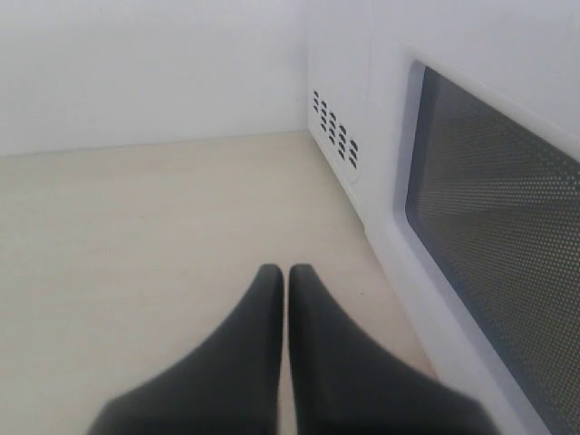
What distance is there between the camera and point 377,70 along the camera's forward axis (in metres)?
0.350

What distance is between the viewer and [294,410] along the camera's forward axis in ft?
0.975

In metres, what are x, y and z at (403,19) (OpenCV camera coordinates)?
(0.074, -0.115, 0.290)

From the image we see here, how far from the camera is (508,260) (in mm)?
223

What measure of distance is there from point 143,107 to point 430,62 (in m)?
0.458

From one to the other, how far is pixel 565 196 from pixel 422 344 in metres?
0.195

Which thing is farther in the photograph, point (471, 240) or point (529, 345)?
point (471, 240)

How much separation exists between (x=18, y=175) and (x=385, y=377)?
2.127ft

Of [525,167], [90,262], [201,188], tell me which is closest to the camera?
[525,167]

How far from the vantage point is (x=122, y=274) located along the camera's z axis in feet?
1.379

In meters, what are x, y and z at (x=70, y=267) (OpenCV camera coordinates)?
(-0.209, 0.067, 0.431)

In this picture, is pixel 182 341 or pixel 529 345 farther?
pixel 182 341

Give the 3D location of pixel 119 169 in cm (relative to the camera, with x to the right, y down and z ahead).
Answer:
(-22.6, -3.7, 59.9)

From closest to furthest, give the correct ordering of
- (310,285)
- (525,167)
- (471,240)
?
(310,285), (525,167), (471,240)

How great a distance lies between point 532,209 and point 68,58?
1.846ft

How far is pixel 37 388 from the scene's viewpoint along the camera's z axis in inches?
12.59

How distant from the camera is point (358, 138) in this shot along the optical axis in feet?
1.387

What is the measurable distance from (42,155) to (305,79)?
390mm

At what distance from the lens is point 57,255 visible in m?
0.448

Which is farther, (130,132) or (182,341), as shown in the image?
(130,132)

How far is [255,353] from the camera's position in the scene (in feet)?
0.238

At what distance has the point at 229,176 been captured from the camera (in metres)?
0.576

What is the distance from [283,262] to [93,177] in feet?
1.005
